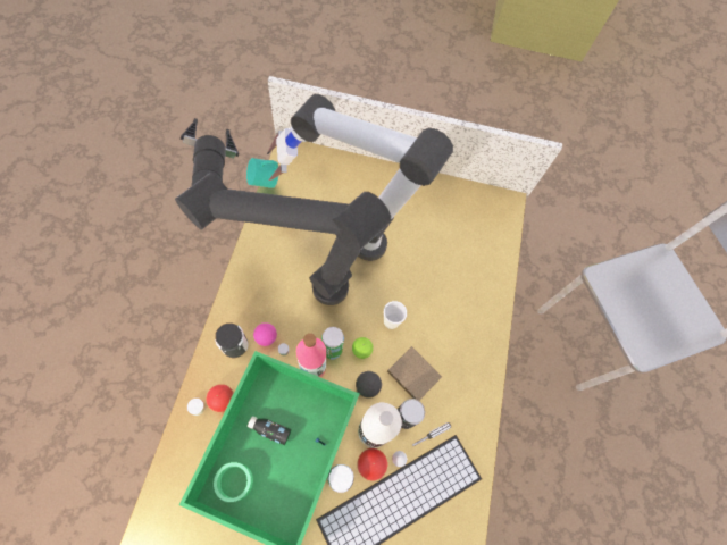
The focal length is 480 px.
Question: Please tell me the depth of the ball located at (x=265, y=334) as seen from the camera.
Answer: about 136 cm

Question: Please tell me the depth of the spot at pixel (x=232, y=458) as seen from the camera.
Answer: about 129 cm

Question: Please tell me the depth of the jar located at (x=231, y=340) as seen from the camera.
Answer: about 131 cm

